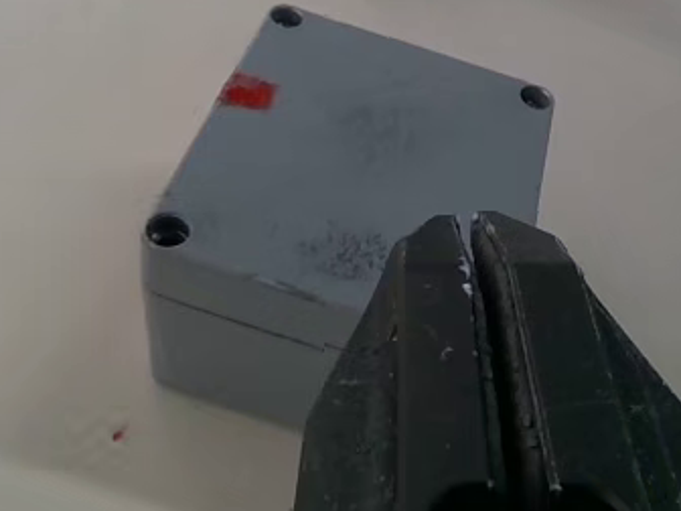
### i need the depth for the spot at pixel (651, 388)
The camera is 6.6 centimetres from the spot at pixel (651, 388).

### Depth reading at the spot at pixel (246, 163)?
Close to 14.4 centimetres.

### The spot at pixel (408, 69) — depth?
16.6 centimetres or so.

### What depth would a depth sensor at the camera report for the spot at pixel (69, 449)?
Somewhere near 15.9 centimetres.

